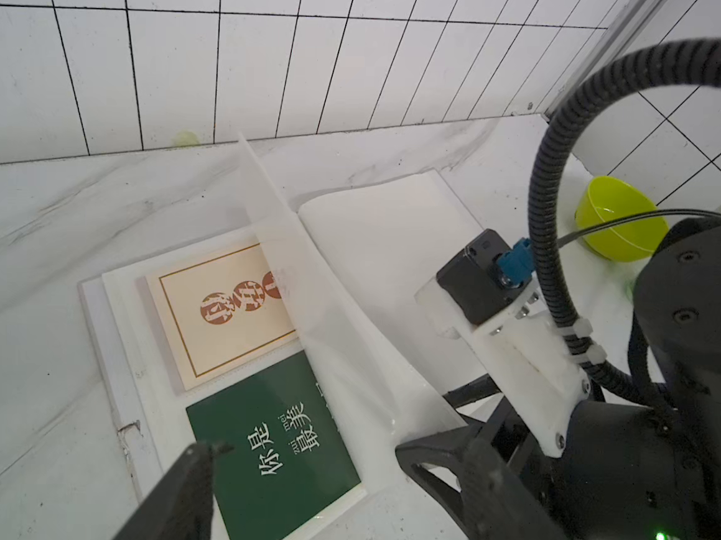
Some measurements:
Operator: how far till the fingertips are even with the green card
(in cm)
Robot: 13 cm
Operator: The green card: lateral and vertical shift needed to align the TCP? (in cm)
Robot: 3 cm to the left / 19 cm down
